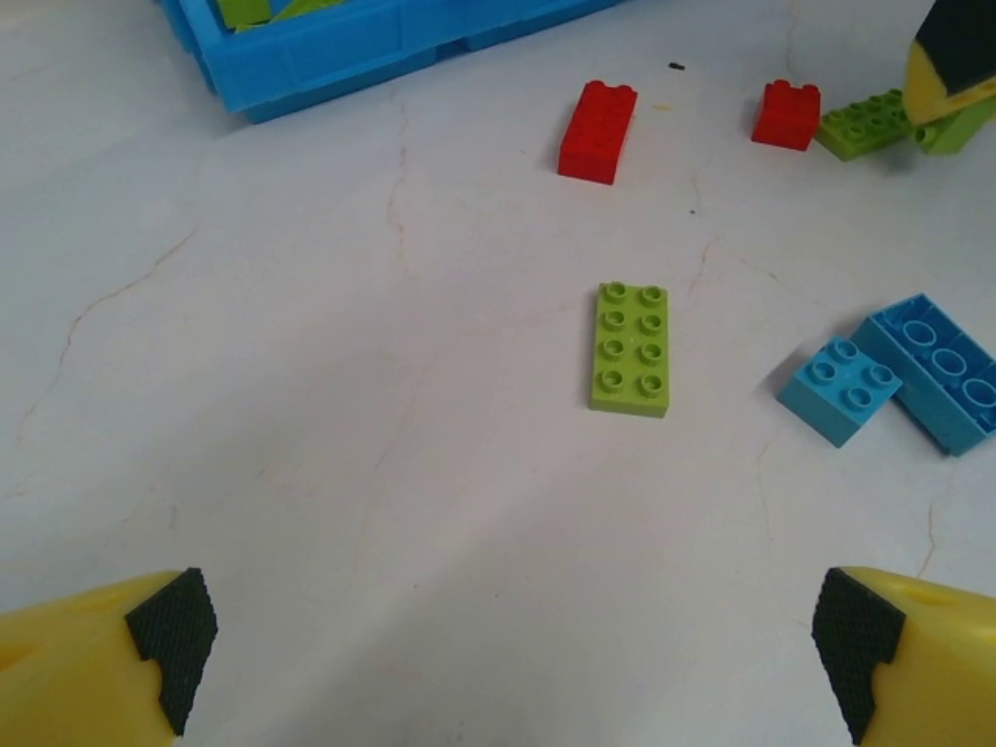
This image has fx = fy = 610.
tool tip to the small blue brick at x=842, y=388 (cm): 20.3
fingertip-to-green brick at x=945, y=136 distance (cm): 35.2
forward distance from the jaw tips along the gripper's pointing direction to the green lego at x=631, y=315 (cm): 18.8
the green lego at x=631, y=315 left/right of gripper: right
